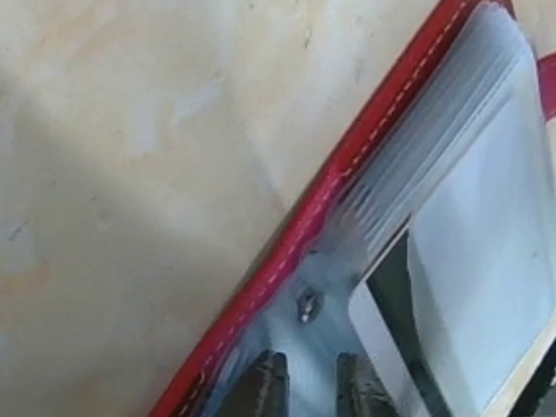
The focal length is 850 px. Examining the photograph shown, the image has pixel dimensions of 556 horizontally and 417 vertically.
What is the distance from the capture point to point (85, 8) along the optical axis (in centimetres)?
10.5

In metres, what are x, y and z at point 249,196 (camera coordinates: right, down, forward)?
(-0.004, -0.002, 0.139)

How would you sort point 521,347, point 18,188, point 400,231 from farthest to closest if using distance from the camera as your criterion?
point 521,347 > point 400,231 > point 18,188

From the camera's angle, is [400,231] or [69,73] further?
[400,231]

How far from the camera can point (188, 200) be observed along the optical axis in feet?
0.422

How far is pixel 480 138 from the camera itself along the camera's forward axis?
0.557 feet

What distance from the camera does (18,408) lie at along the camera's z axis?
0.115 m

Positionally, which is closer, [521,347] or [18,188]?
[18,188]

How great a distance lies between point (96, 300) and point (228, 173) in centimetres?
2.9

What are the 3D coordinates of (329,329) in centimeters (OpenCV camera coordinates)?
(1.0, 2.3, 15.7)

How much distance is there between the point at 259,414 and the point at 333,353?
0.044 meters

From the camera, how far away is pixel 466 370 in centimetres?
20.1

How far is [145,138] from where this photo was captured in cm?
11.8

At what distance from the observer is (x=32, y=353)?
0.375ft

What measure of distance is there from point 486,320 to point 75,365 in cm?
11.3

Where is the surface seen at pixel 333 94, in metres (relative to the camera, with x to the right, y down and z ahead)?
(0.010, -0.019, 0.148)

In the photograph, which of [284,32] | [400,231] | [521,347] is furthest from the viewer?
[521,347]

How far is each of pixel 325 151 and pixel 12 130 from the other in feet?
0.209

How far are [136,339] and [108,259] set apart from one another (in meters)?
0.016

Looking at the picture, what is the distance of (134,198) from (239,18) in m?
0.030

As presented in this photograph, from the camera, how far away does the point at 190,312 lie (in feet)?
0.450

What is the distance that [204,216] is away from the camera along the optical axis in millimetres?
132
